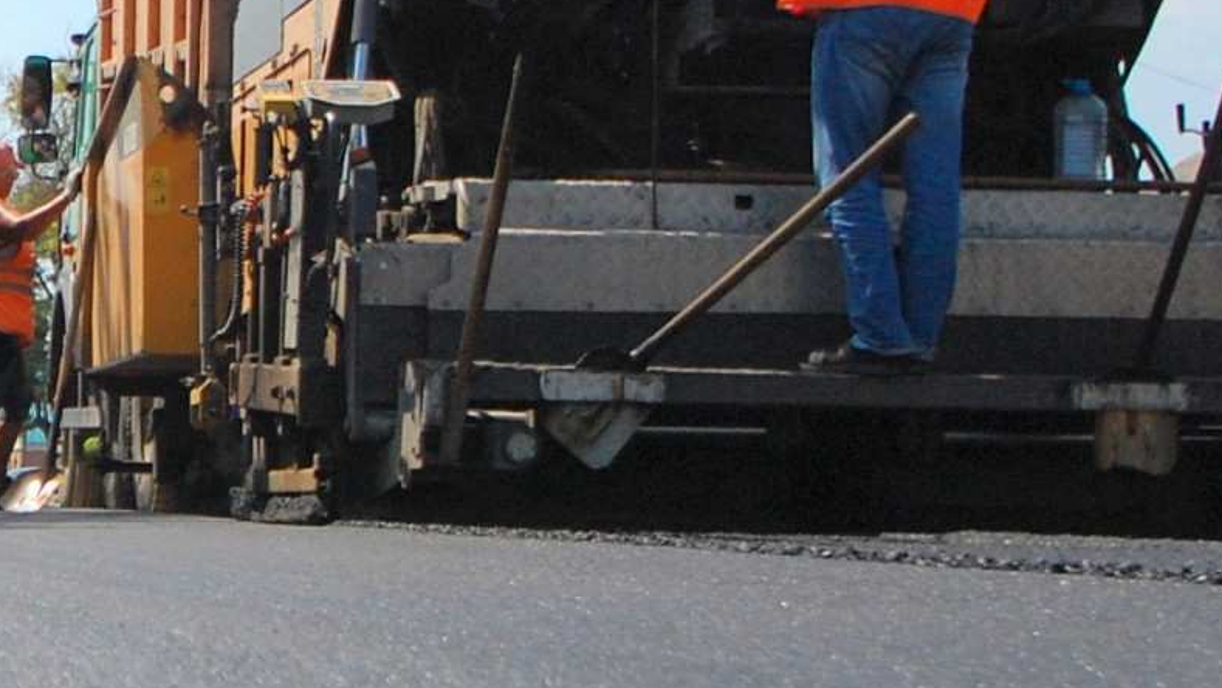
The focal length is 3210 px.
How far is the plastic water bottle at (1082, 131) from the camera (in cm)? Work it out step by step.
Edges: (1080, 79), (1083, 182)
Actual span: about 29.2 cm
Span in the image = sqrt((1083 - 1080)^2 + (182 - 79)^2) = 103 px
Depth = focal length * actual span / span in the image = 3210 * 29.2 / 103 = 910.0 cm
